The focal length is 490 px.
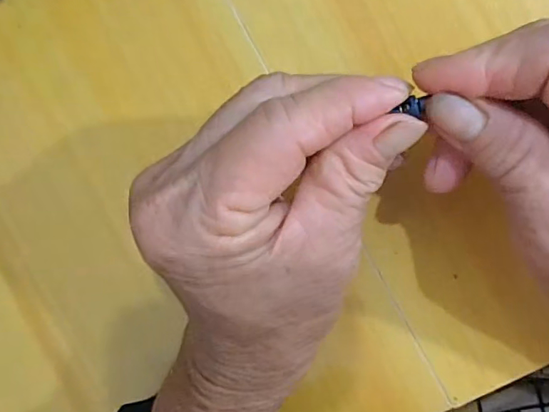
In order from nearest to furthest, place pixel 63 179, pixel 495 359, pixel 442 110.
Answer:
pixel 442 110 → pixel 495 359 → pixel 63 179

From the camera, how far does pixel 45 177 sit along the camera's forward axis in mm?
262

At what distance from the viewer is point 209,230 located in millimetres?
140

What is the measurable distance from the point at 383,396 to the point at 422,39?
0.166 m

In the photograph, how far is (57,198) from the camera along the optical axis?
0.864ft

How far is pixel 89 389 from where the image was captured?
0.896ft

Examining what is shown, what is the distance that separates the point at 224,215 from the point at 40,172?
158 mm

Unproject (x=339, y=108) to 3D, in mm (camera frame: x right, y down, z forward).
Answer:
(19, -28, 136)

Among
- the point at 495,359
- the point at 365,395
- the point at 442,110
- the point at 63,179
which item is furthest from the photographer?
the point at 63,179

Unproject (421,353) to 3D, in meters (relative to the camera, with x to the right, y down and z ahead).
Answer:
(0.069, 0.068, 0.223)

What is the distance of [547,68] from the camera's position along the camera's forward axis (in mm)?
118

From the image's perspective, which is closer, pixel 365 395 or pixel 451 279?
pixel 451 279

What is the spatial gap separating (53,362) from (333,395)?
0.458 ft

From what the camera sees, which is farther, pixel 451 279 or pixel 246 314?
pixel 451 279

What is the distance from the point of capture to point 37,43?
0.823 feet

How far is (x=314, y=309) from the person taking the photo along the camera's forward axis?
0.161m

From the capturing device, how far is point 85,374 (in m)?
0.272

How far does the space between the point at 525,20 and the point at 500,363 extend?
0.153 m

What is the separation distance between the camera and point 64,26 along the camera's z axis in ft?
0.809

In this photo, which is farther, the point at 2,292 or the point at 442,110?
the point at 2,292

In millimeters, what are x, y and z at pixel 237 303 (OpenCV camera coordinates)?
(-9, 28, 154)

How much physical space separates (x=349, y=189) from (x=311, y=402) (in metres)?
0.134

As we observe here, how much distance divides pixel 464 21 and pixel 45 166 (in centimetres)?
20.8
